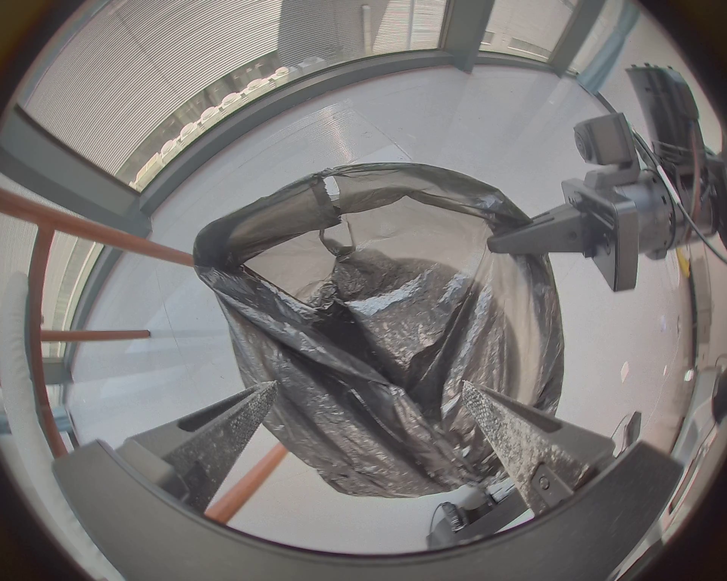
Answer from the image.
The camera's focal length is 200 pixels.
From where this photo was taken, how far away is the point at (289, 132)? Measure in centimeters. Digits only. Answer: 47.5
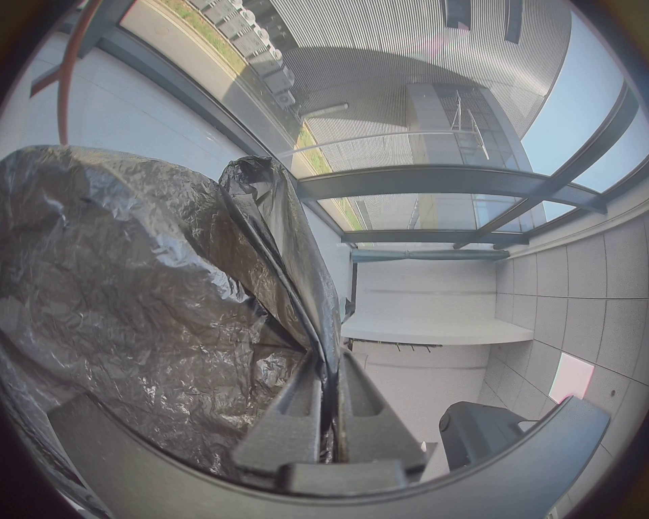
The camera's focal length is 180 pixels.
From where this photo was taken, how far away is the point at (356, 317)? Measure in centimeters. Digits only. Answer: 300.4
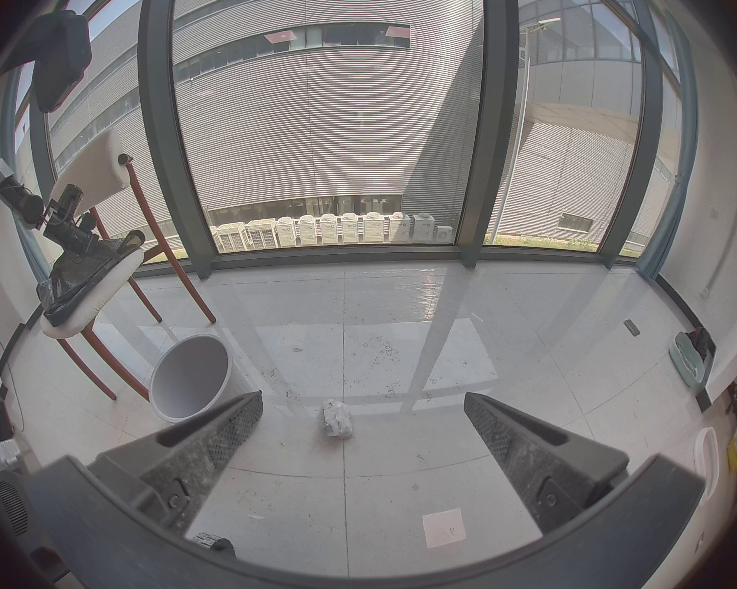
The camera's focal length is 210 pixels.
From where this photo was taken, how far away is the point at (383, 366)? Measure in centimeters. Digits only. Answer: 67.4
